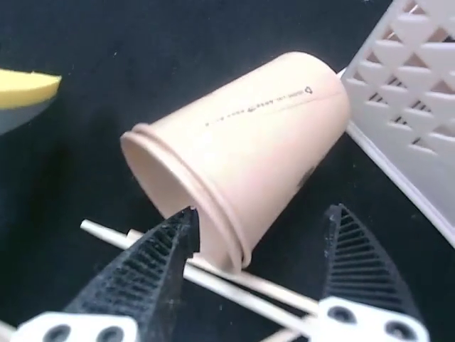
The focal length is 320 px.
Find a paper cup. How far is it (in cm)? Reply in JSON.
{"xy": [242, 149], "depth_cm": 12.2}
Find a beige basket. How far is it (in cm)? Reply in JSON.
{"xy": [405, 92], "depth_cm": 15.5}
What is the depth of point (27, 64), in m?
0.187
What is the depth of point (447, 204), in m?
0.173
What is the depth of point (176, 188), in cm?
17.0
